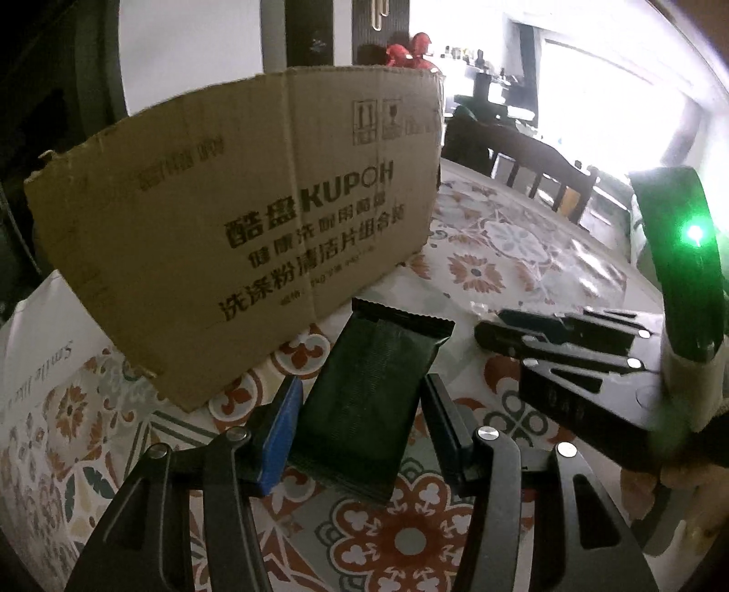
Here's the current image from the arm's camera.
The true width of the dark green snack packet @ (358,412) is 4.5 cm.
